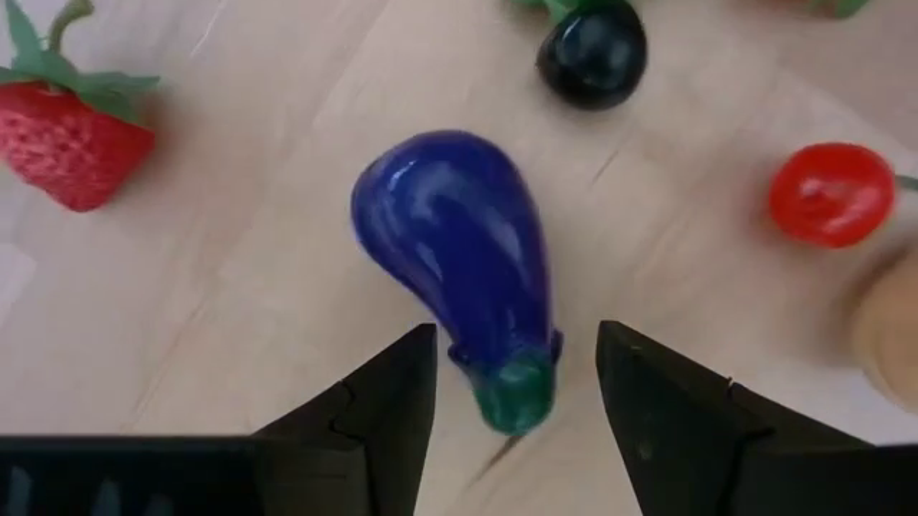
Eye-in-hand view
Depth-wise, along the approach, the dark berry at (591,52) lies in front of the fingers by 18mm.
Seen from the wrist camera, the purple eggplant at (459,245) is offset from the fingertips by 11mm left.
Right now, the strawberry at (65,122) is 112mm from the gripper tips.
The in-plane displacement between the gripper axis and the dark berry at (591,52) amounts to 19mm right and 64mm up.
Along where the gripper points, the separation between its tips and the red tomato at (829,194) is 5mm.
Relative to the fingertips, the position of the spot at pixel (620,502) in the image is lower.
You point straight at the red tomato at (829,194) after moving 71mm right and 35mm up.
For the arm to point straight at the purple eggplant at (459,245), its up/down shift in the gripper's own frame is 26mm up.
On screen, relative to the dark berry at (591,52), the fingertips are lower.
